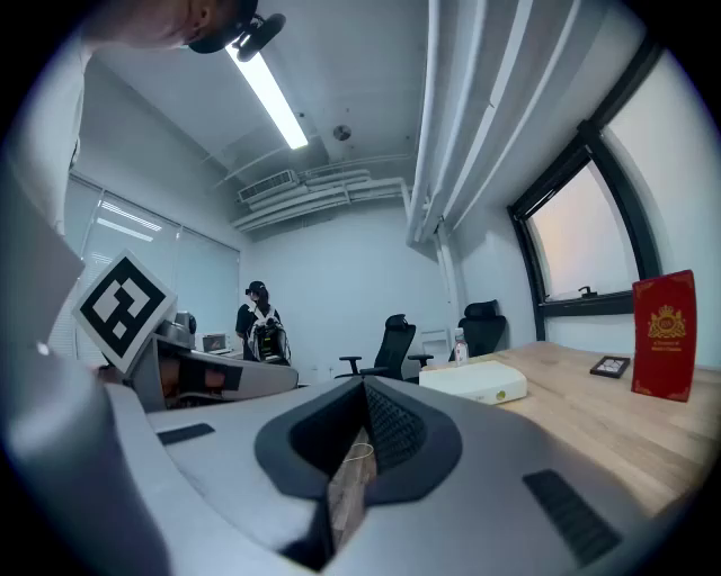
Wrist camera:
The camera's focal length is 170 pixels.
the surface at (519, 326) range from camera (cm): 102
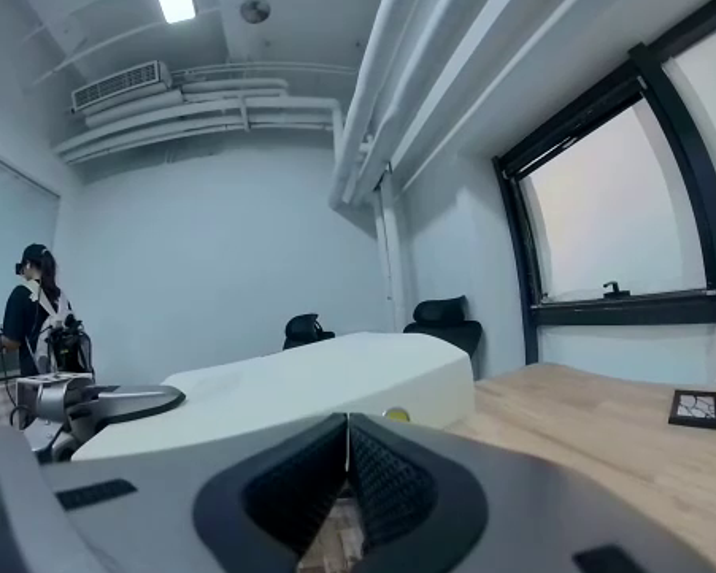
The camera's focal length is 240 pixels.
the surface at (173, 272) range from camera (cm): 178
